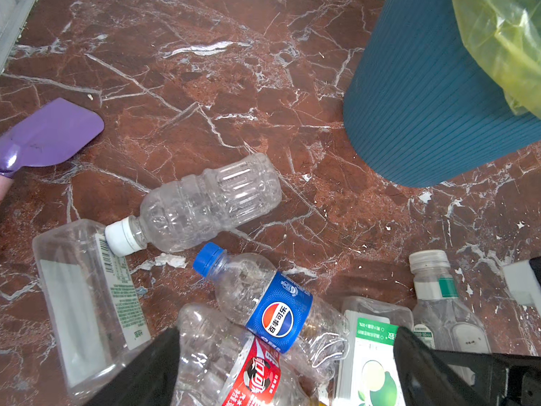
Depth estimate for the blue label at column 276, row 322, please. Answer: Approximately 204 millimetres.
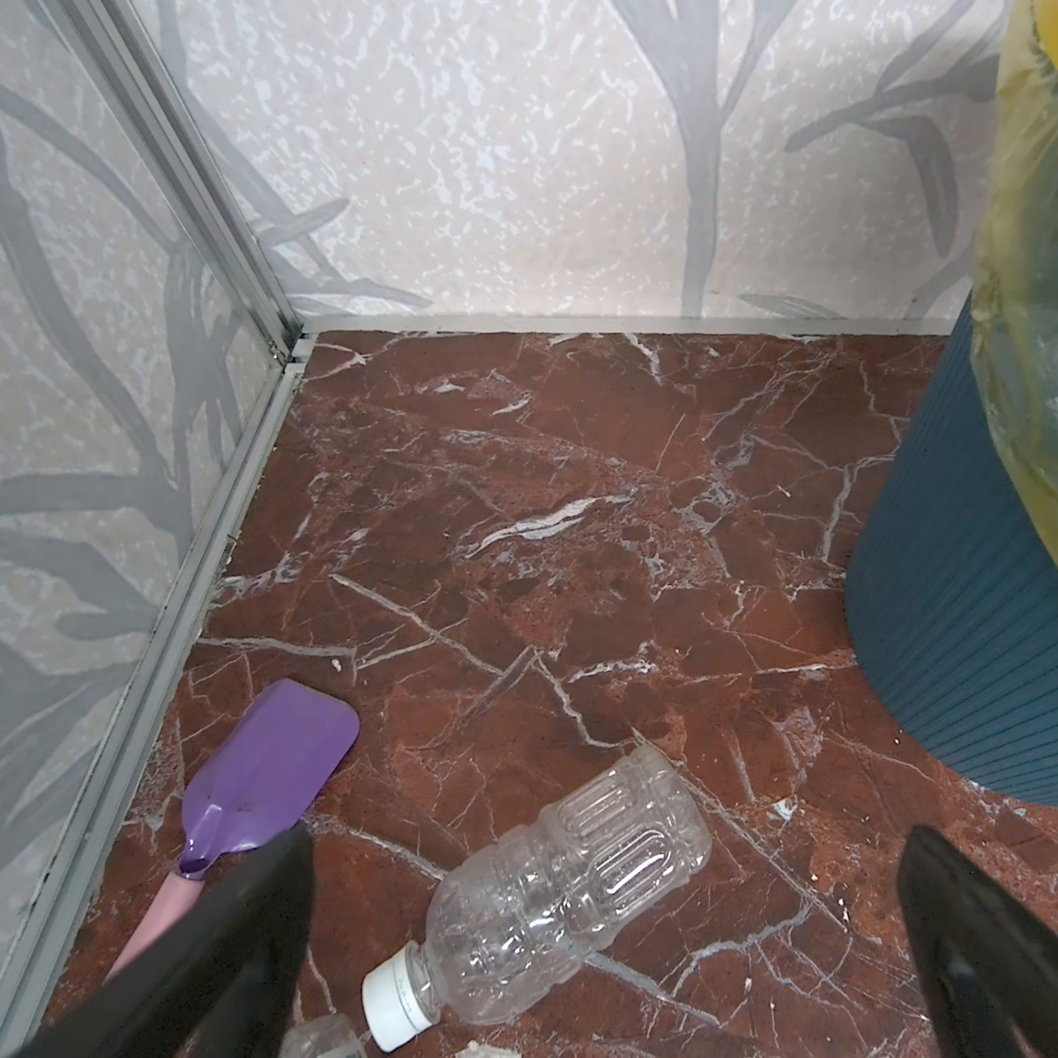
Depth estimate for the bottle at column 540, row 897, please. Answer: Approximately 255 millimetres.
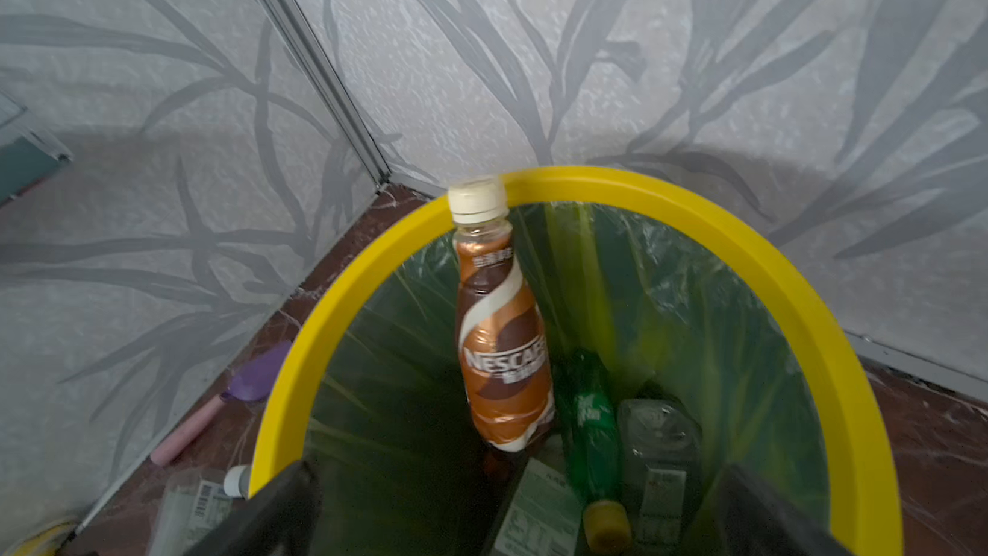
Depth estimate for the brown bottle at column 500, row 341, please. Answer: Approximately 220 millimetres.
